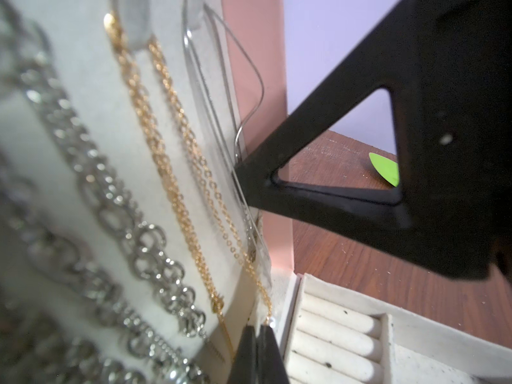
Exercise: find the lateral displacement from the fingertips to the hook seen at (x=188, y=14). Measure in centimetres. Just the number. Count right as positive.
-1.9
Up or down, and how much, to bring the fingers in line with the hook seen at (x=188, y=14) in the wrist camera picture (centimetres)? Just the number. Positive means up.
10.6
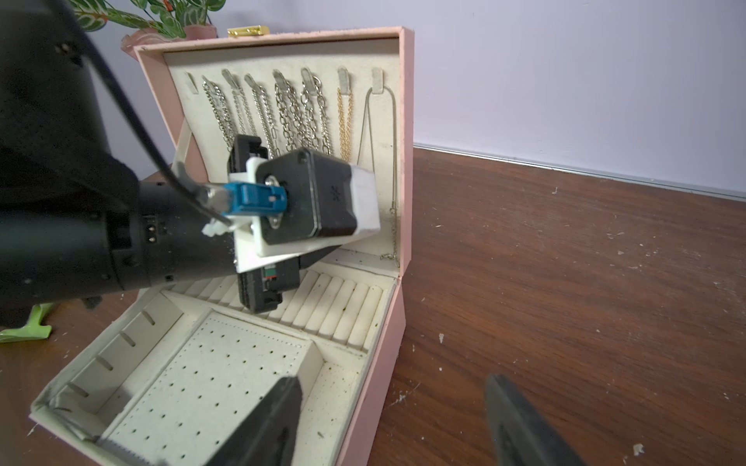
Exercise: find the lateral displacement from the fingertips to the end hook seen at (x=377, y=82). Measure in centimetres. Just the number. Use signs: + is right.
-0.5
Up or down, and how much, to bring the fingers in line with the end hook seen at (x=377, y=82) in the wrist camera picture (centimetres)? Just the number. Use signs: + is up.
9.5
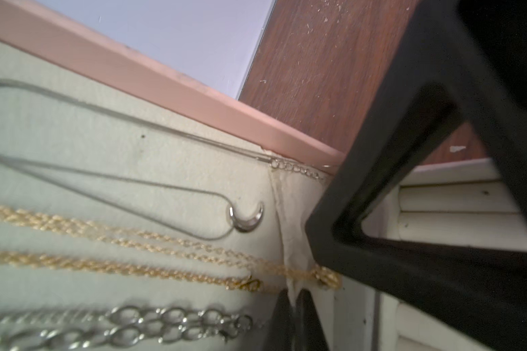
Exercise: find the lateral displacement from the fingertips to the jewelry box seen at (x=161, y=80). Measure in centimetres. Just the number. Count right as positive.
-4.4
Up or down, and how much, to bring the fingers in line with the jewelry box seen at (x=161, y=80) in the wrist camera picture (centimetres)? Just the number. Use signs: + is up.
7.7
